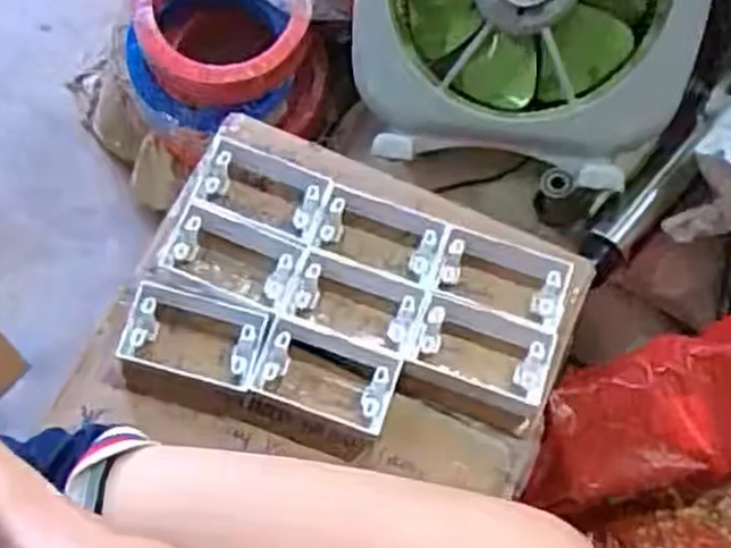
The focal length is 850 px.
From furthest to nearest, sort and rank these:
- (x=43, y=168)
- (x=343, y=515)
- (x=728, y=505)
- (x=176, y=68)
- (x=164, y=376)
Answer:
1. (x=43, y=168)
2. (x=176, y=68)
3. (x=728, y=505)
4. (x=164, y=376)
5. (x=343, y=515)

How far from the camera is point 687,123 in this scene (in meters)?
1.07

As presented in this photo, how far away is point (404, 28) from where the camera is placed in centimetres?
97.7

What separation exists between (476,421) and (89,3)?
915 millimetres

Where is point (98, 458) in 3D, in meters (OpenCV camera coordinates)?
(-0.142, 0.098, 0.446)

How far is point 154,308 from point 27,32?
74.7 centimetres

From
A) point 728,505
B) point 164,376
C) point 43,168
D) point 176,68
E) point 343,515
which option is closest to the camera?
point 343,515

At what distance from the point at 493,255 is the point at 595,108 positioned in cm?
22.3

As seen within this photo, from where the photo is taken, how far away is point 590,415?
84.0 cm

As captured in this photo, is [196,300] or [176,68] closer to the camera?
[196,300]

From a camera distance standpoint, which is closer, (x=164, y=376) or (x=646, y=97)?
(x=164, y=376)

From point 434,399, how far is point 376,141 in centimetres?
31.4

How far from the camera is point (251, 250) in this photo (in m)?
0.83

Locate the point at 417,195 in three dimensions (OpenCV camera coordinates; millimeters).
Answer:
(50, -78, 853)

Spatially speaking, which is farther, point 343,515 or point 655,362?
point 655,362

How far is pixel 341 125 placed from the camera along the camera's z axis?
1.15 meters

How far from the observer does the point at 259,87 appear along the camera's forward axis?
0.96 m

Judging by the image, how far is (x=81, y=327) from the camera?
1096mm

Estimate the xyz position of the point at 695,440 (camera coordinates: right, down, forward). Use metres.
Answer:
(0.313, 0.159, 0.849)

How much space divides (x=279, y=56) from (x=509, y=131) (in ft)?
0.88

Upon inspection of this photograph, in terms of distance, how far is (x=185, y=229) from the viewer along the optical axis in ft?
2.65

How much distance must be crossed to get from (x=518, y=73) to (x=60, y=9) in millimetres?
758

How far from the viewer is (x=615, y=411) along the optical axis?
2.755ft
